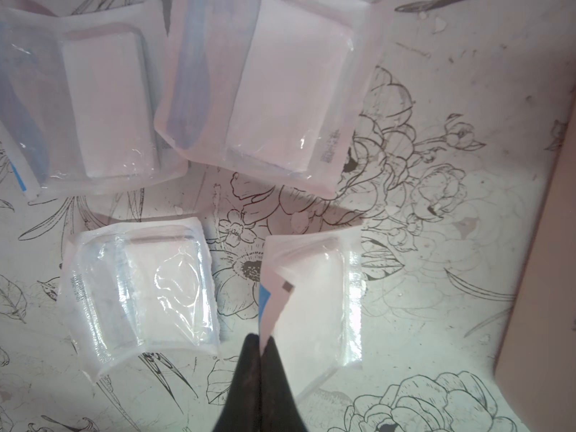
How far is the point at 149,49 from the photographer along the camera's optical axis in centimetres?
12.9

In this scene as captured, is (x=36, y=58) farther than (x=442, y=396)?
No

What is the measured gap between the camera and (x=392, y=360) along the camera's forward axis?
0.181 meters

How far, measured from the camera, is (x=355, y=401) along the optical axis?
0.626 ft

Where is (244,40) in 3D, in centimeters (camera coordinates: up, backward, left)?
(8.8, -12.6, 2.3)

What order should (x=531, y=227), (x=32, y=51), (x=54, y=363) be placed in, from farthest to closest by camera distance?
(x=54, y=363), (x=531, y=227), (x=32, y=51)

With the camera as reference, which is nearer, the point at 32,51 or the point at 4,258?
the point at 32,51

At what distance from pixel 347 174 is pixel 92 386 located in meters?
0.262

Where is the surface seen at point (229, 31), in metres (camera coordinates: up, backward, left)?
(0.090, -0.122, 0.031)

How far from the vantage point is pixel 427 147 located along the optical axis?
14.6 centimetres

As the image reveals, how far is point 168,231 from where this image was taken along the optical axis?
0.153 metres

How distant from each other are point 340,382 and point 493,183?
6.24 inches

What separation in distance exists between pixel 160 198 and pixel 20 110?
3.41 inches

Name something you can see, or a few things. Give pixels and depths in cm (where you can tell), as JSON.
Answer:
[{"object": "gauze packet", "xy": [316, 298]}, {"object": "bench", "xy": [469, 243], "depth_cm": 16.0}]

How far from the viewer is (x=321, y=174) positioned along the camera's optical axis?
0.144 metres

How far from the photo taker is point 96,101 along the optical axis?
0.437ft

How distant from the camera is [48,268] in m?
0.164

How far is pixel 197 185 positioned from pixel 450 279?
16.9cm
